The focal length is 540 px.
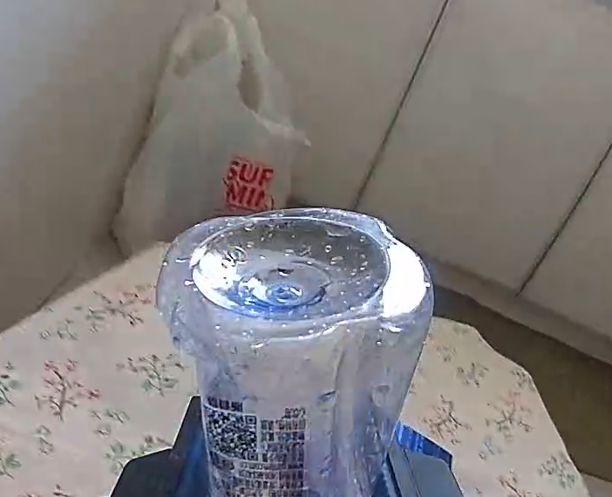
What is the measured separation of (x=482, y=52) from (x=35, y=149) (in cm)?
74.4

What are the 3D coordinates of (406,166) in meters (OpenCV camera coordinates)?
(0.195, -0.161, 1.022)

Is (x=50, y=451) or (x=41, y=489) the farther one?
(x=50, y=451)

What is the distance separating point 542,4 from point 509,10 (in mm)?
64

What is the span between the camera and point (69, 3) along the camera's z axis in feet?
1.70

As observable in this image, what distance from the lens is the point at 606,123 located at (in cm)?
89.2

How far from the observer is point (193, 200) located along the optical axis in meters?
0.87

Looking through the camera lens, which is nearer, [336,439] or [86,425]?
[336,439]

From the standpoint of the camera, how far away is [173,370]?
42.4 centimetres

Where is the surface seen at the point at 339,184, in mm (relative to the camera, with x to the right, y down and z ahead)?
(67, -128, 1068)

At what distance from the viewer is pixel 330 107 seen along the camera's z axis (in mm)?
990

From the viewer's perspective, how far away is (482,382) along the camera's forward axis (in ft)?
1.79

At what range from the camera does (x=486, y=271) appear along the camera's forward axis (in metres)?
1.11

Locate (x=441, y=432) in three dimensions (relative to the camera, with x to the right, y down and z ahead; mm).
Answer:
(127, 168, 466)

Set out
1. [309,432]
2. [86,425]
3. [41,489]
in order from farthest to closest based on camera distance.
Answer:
[86,425], [41,489], [309,432]

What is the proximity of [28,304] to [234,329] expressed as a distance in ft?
2.42

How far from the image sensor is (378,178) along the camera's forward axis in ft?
3.43

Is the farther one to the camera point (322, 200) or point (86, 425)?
point (322, 200)

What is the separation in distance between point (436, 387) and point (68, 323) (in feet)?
1.16

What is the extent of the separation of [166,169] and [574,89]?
743mm

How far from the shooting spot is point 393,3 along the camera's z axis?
2.856ft

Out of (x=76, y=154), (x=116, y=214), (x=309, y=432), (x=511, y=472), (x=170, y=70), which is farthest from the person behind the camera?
(x=116, y=214)

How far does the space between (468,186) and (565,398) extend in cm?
49.2
